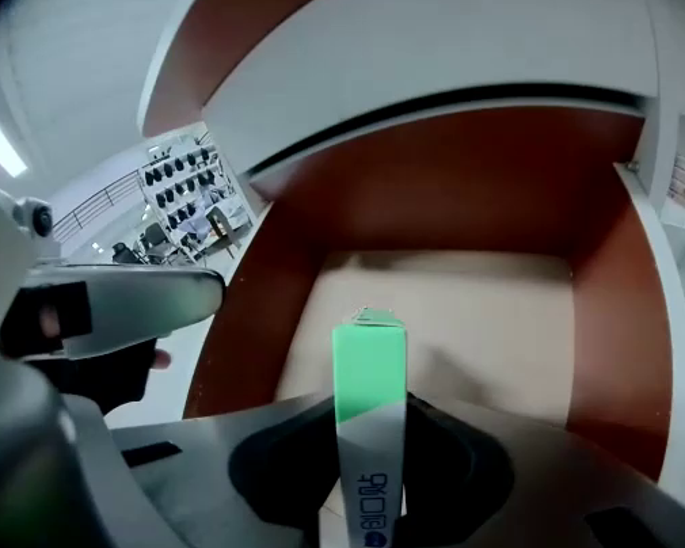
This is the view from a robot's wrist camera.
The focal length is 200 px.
how far the surface at column 213, row 170 from the surface at column 194, row 229
Round it. Write numbers in words.
three hundred eight centimetres
which of the surface at column 213, row 170 and the surface at column 227, row 223 does the camera see from farther away
the surface at column 213, row 170
Between the surface at column 194, row 229 and the surface at column 347, row 389, which is at greater depth?
the surface at column 194, row 229
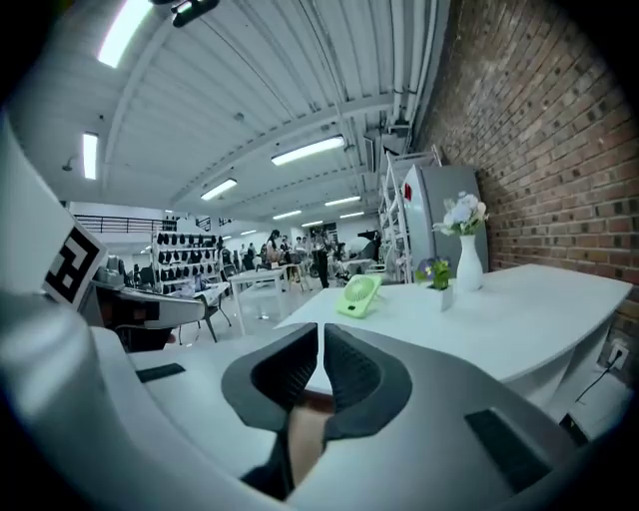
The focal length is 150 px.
how far the surface at column 293, row 140 from the surface at column 283, row 181
Round it. Write numbers in words.
one hundred fifty-eight centimetres
which of the surface at column 293, row 140 and the surface at column 315, row 170 does the camera see from farther away
the surface at column 315, row 170
Between the surface at column 423, row 219 and the surface at column 338, row 131, which is at greater depth?
the surface at column 338, row 131
